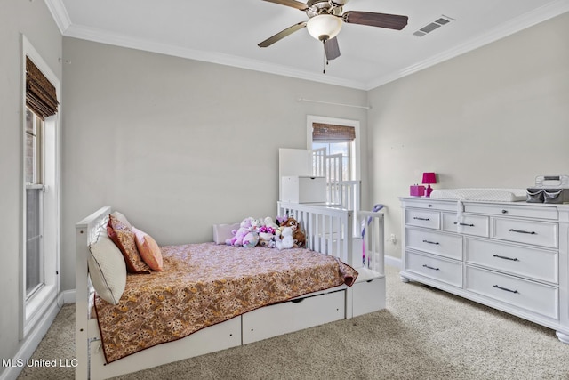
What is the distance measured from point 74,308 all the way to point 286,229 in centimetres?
208

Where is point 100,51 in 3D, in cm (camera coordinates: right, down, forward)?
(-181, -136, 296)

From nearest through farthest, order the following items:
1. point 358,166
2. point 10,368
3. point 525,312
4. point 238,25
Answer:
point 10,368, point 525,312, point 238,25, point 358,166

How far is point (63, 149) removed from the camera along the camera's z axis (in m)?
2.82

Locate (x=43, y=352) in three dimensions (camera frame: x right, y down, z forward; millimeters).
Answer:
(-1606, 1082, 1999)

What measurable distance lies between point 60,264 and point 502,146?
436cm

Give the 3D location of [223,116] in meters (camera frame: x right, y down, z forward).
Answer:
(-0.71, -0.86, 3.52)

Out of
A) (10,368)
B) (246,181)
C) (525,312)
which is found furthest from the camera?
(246,181)

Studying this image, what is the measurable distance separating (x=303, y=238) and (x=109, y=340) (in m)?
1.86

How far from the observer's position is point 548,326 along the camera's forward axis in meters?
2.20

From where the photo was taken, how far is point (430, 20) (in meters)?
2.73

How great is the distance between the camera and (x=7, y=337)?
167cm

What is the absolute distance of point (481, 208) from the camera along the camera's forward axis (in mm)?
2658

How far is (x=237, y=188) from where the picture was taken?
142 inches

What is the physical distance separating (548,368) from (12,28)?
149 inches

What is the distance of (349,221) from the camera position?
2506 mm

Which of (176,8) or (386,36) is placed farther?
(386,36)

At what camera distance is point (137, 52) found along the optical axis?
3102 mm

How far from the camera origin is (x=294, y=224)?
3195mm

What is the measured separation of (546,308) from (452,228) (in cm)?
90

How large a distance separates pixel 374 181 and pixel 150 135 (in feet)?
10.0

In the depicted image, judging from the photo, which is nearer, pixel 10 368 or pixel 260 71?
pixel 10 368

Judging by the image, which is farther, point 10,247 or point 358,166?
point 358,166
